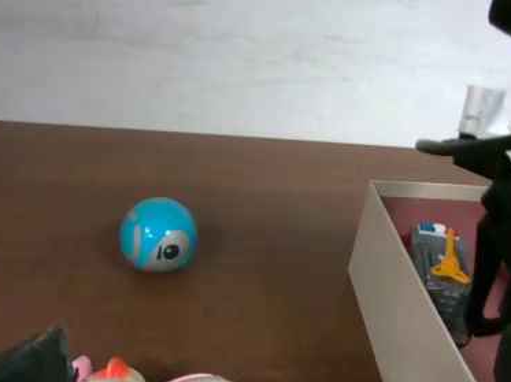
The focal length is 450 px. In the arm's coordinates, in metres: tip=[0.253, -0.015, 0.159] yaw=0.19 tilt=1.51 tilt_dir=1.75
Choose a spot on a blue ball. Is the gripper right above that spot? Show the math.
Blue ball: at (158, 227)
Going straight down, the gripper lands: below the image
Gap right in the image ≈ -0.083 m
Gap up in the image ≈ 0.210 m
Image right, in the arm's axes = (cos(yaw), sin(yaw)) = (cos(0.19), sin(0.19)) = (0.982, 0.189)
Image up, in the arm's axes = (-sin(yaw), cos(yaw)) = (-0.189, 0.982)
Move = gap right · image right + gap up · image up = -0.083 · (0.982, 0.189) + 0.210 · (-0.189, 0.982) = (-0.121, 0.191) m
New position = tip + move = (0.253, -0.015) + (-0.121, 0.191) = (0.132, 0.176) m
Length of the move = √((-0.121)² + 0.191²) = 0.226 m
Lined up (within 0.02 m)? 0.226 ≥ 0.02, so no
